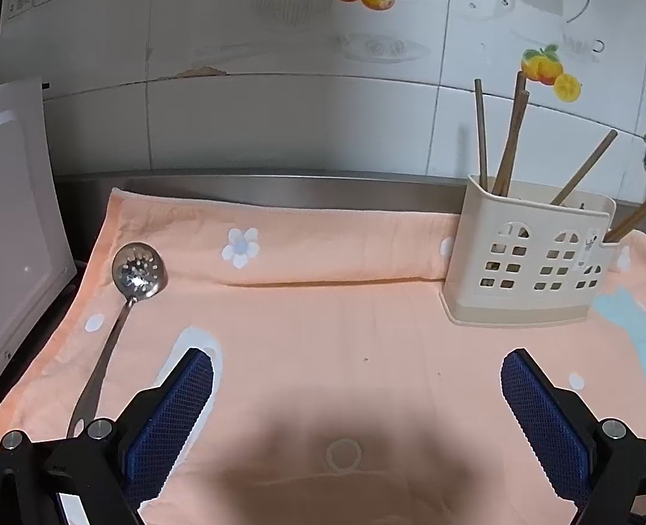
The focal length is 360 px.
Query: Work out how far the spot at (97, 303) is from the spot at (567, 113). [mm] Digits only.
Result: 609
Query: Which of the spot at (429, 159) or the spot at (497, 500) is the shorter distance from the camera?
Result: spot at (497, 500)
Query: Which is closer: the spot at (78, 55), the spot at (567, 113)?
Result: spot at (78, 55)
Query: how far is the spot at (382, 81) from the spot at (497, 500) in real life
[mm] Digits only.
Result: 396
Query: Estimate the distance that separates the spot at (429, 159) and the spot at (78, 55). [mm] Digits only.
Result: 451
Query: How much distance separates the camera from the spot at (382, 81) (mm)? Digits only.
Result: 347
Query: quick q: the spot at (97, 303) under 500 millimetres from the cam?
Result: yes
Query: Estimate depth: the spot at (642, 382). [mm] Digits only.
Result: 253
